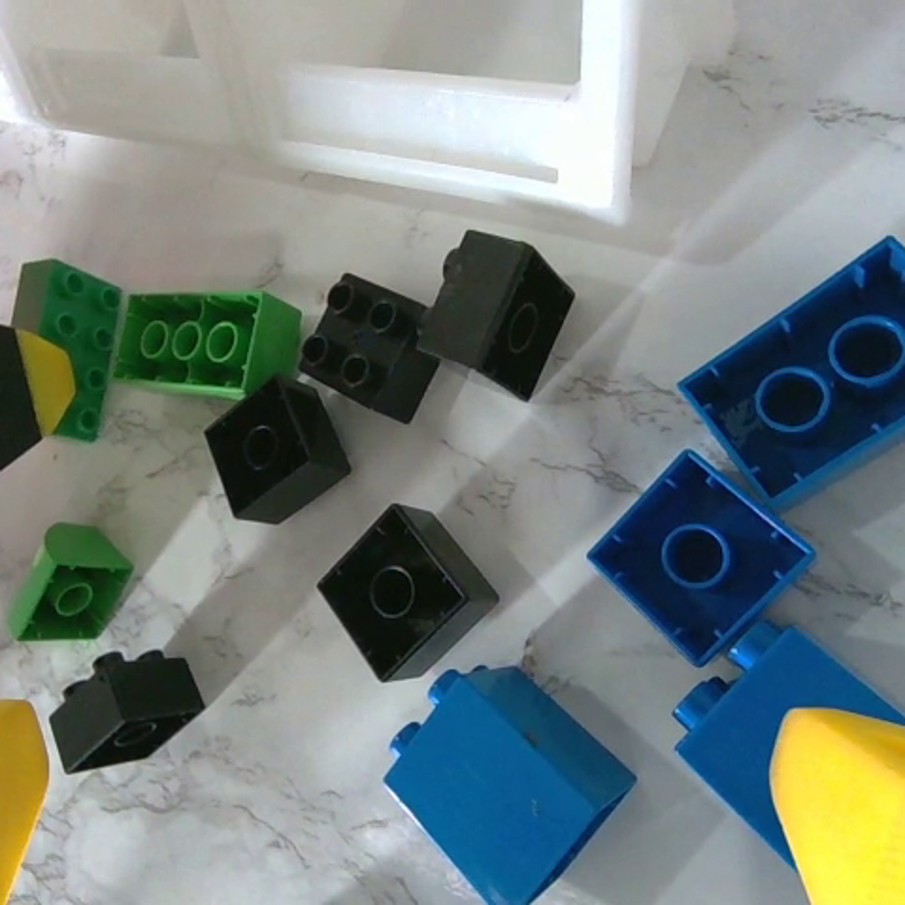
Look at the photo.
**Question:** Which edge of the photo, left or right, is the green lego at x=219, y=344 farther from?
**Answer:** right

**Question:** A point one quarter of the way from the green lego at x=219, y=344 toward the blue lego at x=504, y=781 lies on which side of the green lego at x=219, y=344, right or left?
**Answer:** right

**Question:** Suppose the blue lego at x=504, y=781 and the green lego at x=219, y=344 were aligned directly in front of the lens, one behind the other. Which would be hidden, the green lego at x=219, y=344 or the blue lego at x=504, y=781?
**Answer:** the green lego

